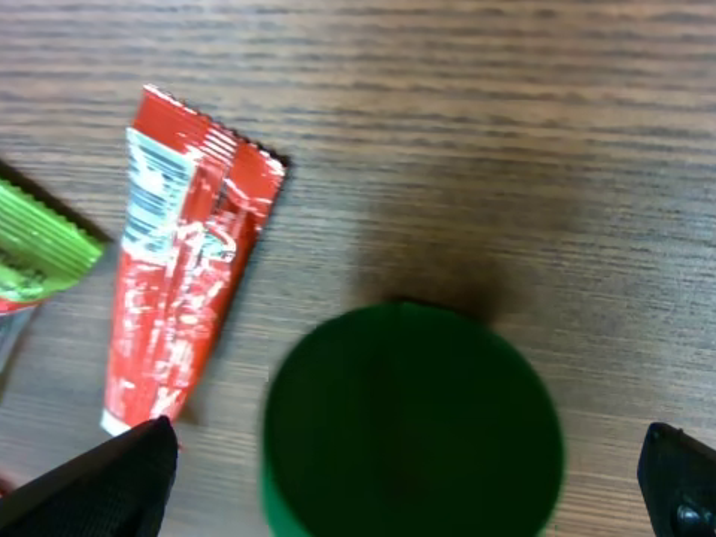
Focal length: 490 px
Q1. Moving the center of a region of interest from the green packet at 15,252 over to the barcode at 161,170, is the horizontal move to the left or right?
A1. right

Q2. If the picture were gradually cropped from its left side, which of the green packet at 15,252 or the red-and-white packet at 205,176 would survive longer?
A2. the red-and-white packet

Q3. If a tool sits on the left side of the red-and-white packet at 205,176 in the camera's view and pushes it sideways, will the red-and-white packet at 205,176 move away from the gripper?
A3. no

Q4. If the robot collected items in top-down order as shown in the photo, which of the barcode or the green packet at 15,252 would be collected later?
A4. the green packet

Q5. If x were measured leftward from the right edge, which of the barcode and the image centre would have the higher x, the centre or the object?
A5. the object

